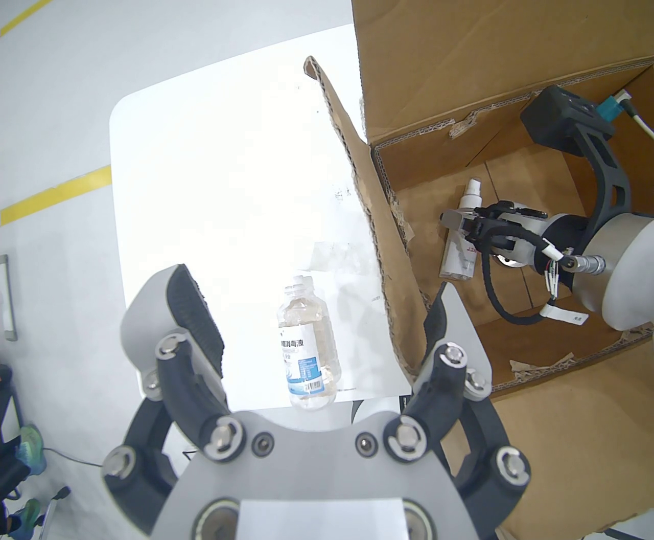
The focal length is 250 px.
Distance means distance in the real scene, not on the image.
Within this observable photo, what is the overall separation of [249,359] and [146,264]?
0.812ft

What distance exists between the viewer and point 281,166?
387 millimetres

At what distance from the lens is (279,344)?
38.7 cm

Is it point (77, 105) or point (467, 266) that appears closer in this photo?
point (467, 266)

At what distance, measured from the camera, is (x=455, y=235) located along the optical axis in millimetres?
320

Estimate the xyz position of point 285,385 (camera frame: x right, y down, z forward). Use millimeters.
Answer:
(-53, 179, 384)

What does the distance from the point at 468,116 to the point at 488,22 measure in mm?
85

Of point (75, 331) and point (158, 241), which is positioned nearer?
point (158, 241)

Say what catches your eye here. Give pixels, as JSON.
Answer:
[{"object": "clear capped bottle", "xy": [306, 352]}]

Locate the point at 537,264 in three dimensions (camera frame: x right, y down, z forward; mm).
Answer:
(185, -7, 198)

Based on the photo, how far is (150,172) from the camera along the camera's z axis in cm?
41.8

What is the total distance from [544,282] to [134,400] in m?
1.52

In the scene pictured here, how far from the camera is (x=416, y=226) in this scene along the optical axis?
14.07 inches

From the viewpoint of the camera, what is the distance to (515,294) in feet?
1.10

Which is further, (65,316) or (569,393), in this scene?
(65,316)

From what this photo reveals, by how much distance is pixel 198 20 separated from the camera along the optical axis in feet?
3.51

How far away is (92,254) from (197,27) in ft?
3.94

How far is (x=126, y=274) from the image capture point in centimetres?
42.5
